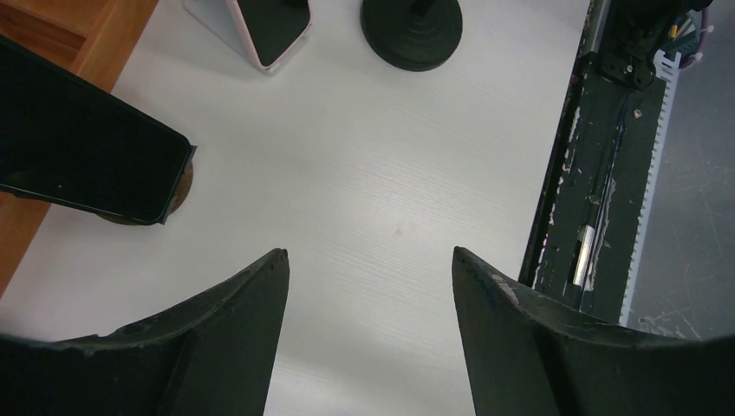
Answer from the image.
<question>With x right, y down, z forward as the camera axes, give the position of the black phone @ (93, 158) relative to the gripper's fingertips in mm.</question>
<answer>(-176, -51, 87)</answer>
